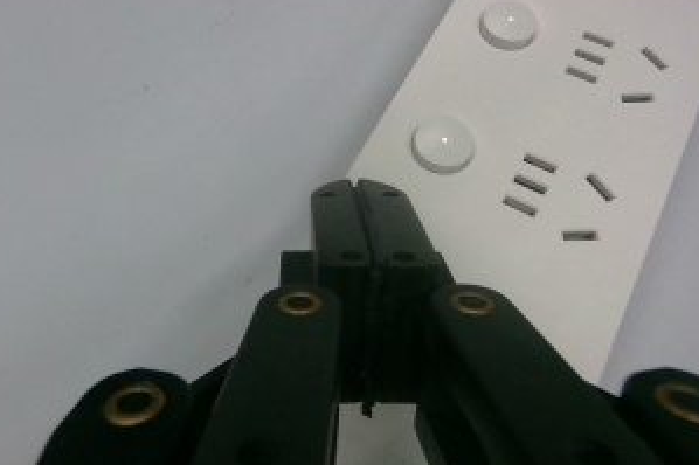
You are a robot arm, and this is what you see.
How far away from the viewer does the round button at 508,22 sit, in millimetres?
135 mm.
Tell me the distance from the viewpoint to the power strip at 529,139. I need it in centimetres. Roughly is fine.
12 cm.
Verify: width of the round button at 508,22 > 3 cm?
No.
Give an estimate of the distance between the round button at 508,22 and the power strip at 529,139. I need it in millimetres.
36 mm.
